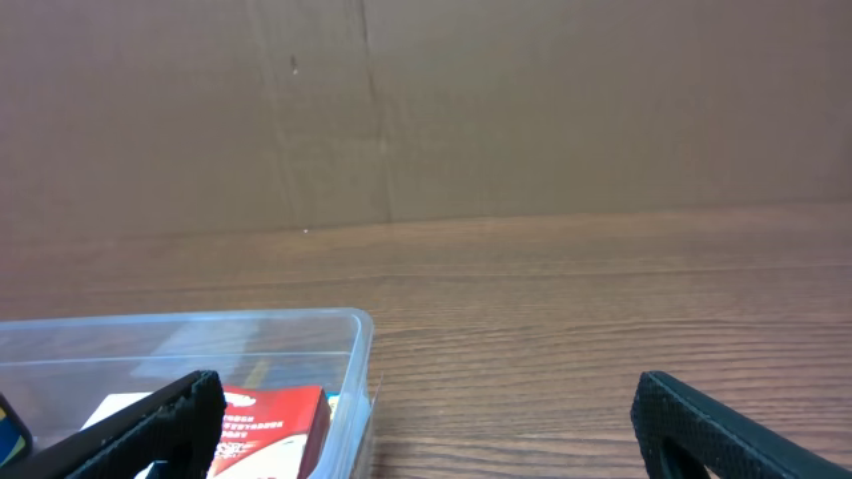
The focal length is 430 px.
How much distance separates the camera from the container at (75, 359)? 308mm.
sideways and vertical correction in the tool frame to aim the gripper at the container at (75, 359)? 251mm to the left and 137mm down.
